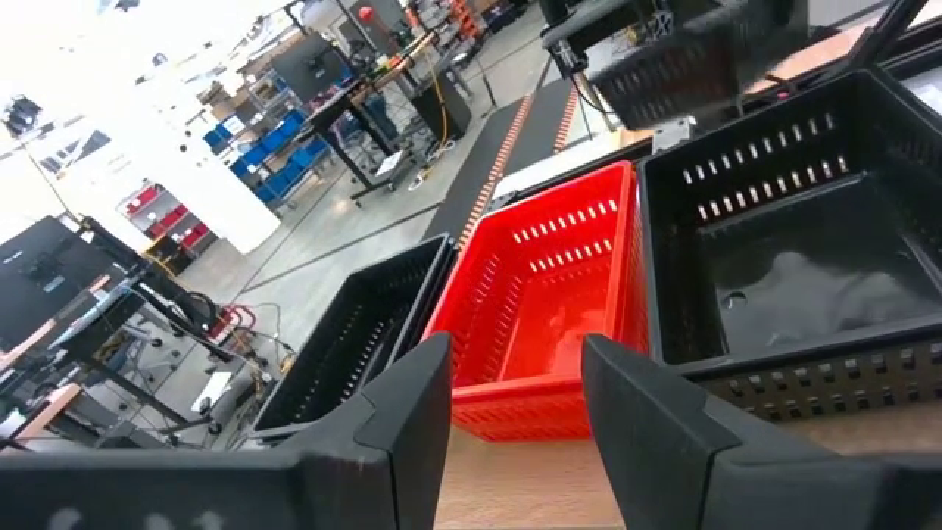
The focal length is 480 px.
Question: Pulling the black slotted basket seen at (792, 212) toward the side edge of the photo it's closest to: right or left? Answer in JSON.
Answer: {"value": "right"}

Question: Were the photo reflected across its horizontal midline, where would the black slotted basket seen at (792, 212) end up, right or left? Answer in JSON.
Answer: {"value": "right"}

